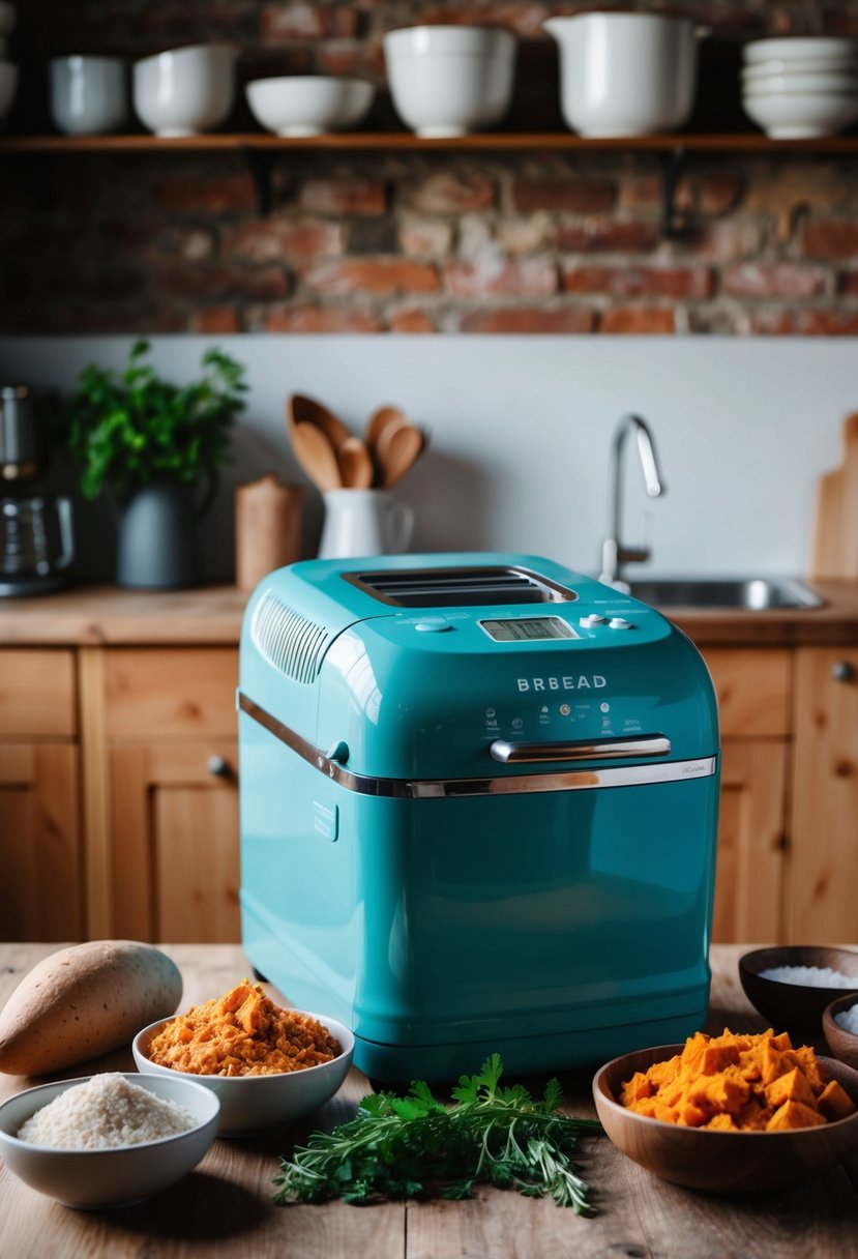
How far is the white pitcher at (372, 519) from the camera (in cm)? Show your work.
Opposite edges: (324, 523), (414, 523)
Real size ≈ 17.8 cm
Size in the image = 414 − 324 = 90 px
Focal length ≈ 1450 px
Depth = focal length × real size / size in the image = 1450 × 17.8 / 90 = 286.8 cm
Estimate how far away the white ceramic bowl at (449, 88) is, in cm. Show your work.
Opposite edges: (387, 81), (513, 81)
Real size ≈ 23.9 cm
Size in the image = 513 − 387 = 126 px
Depth = focal length × real size / size in the image = 1450 × 23.9 / 126 = 275.0 cm
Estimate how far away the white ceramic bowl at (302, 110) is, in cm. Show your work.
Opposite edges: (247, 101), (372, 101)
Real size ≈ 24.1 cm
Size in the image = 372 − 247 = 125 px
Depth = focal length × real size / size in the image = 1450 × 24.1 / 125 = 279.6 cm
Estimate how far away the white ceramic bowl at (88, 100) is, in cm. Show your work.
Opposite edges: (88, 56), (88, 135)
Real size ≈ 15.5 cm
Size in the image = 135 − 56 = 79 px
Depth = focal length × real size / size in the image = 1450 × 15.5 / 79 = 284.5 cm
